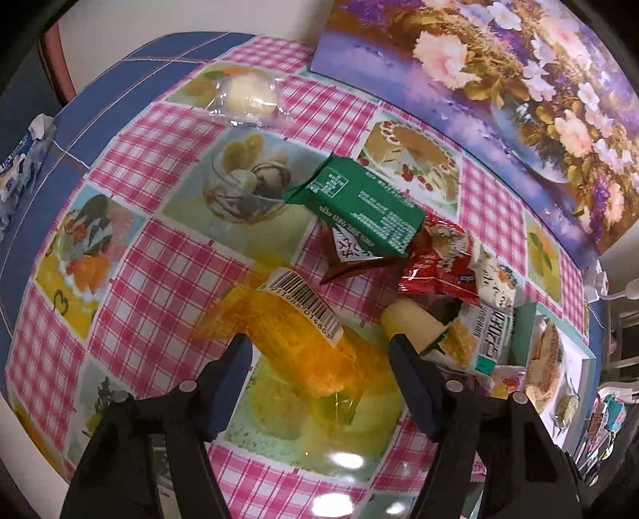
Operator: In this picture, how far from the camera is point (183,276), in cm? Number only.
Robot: 15.6
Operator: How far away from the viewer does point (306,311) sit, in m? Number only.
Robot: 0.117
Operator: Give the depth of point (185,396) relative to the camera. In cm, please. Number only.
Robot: 6.4
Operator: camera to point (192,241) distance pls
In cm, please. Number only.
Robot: 16.4
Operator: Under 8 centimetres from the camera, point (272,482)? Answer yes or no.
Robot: No
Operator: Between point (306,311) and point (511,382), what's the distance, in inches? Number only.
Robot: 7.3
